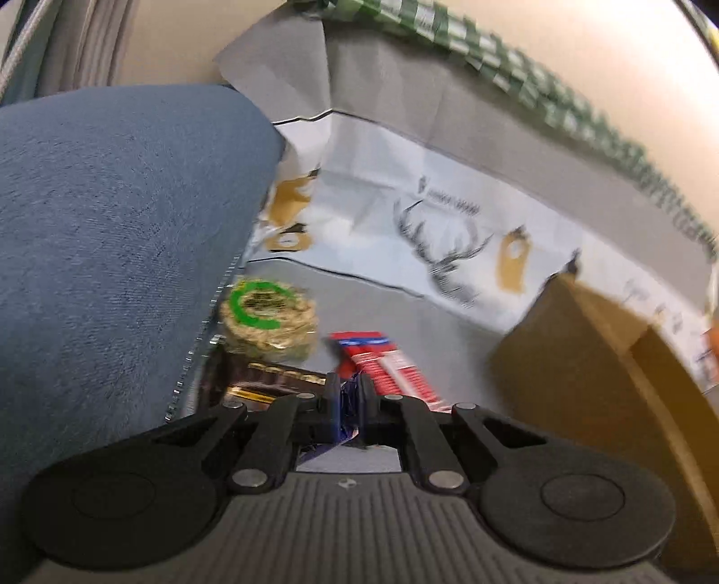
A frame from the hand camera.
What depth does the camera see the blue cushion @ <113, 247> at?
Depth: 8.4 cm.
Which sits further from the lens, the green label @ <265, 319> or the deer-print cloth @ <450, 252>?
The deer-print cloth.
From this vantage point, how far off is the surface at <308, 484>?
I'd say 5.8 cm.
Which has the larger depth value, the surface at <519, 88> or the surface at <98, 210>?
The surface at <519, 88>, I'd say.
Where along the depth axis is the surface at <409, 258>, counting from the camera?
It's about 48.5 cm away.
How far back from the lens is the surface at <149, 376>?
I'd say 10.7 cm.
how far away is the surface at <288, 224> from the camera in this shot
43.0 cm from the camera.
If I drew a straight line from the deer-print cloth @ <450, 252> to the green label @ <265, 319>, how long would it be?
Close to 36.7 cm.
